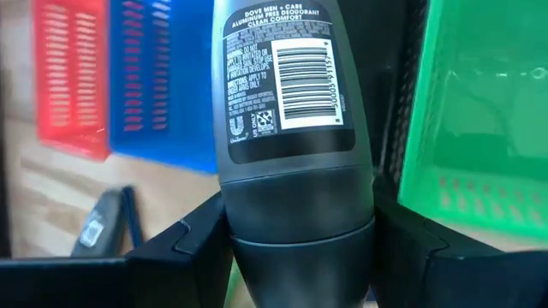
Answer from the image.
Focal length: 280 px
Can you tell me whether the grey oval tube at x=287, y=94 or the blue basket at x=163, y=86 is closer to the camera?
grey oval tube

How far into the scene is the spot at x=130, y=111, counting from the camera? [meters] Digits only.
0.244

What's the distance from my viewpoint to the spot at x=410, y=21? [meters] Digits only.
0.171

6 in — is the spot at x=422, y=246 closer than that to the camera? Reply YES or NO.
YES

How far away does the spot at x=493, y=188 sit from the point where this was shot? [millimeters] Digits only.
152

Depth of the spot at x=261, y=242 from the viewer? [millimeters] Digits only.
73

